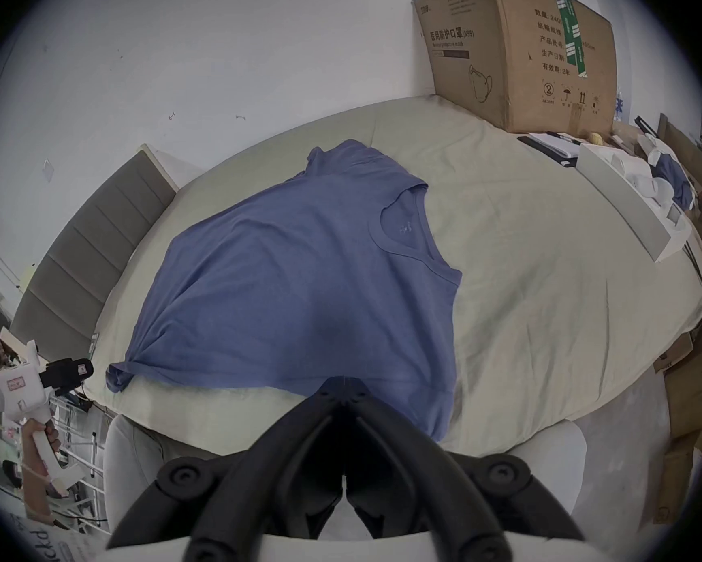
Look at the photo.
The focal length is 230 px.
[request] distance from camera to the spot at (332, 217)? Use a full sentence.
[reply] The z-distance from the camera to the spot at (332, 217) is 330 mm.
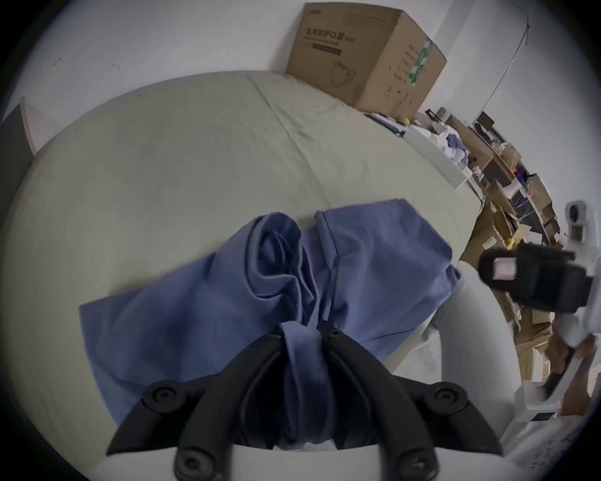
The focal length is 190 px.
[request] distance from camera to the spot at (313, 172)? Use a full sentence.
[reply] The z-distance from the camera to the spot at (313, 172) is 278 mm.
